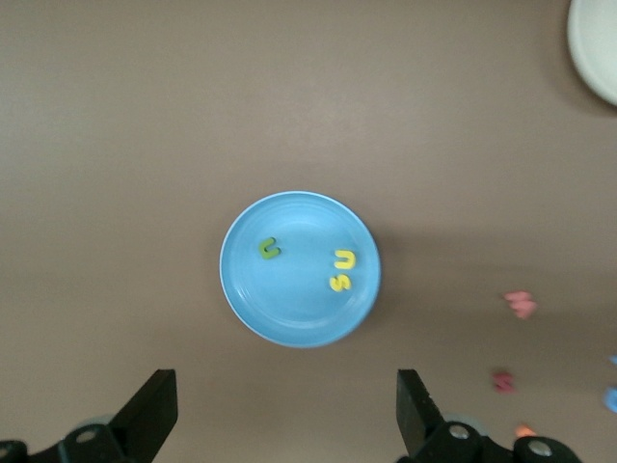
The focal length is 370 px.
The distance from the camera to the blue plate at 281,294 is 0.486 m.
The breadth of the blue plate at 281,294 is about 0.198 m.
